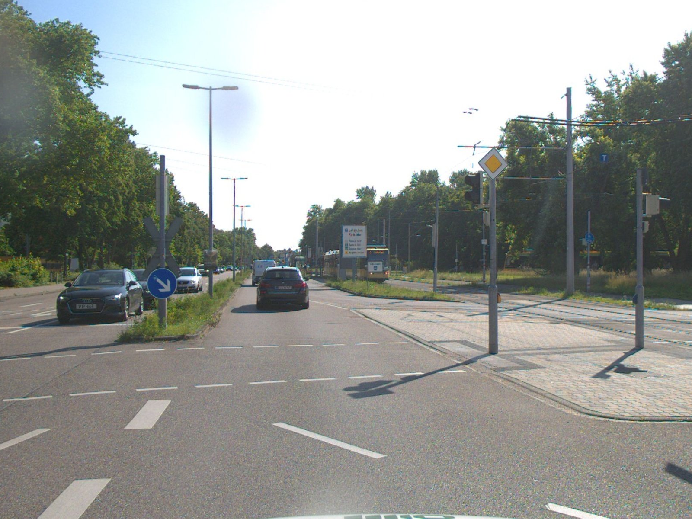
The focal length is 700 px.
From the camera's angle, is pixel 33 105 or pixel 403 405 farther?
pixel 33 105

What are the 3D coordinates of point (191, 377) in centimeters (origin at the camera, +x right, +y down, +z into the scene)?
(-205, 149, 935)

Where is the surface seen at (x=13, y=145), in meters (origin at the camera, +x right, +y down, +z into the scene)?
(-23.84, -7.82, 50.62)

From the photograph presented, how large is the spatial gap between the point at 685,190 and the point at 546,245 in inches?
454

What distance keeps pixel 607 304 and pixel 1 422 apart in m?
25.9

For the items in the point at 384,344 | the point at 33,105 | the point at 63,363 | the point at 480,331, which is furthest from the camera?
the point at 33,105

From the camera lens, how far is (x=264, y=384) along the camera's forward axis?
8.78m

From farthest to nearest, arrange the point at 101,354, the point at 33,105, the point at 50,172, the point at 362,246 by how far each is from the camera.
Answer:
the point at 362,246 → the point at 50,172 → the point at 33,105 → the point at 101,354

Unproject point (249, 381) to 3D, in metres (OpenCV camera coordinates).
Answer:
(-1.24, 1.51, 9.09)

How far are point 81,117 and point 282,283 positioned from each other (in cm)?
3044

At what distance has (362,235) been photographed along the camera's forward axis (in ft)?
177

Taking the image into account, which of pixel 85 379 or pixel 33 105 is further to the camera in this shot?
pixel 33 105

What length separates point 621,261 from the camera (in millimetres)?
62890

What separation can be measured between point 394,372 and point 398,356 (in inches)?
70.3

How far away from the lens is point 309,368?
10261mm

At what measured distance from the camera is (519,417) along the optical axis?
6.92 m

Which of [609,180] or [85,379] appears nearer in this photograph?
[85,379]

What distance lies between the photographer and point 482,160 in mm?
12456

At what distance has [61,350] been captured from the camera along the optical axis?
1242 cm

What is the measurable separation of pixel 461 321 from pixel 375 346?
6625mm

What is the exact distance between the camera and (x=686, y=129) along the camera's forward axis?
164 feet

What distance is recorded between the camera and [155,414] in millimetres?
7049

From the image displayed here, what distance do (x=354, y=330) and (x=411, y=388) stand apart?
26.0 ft
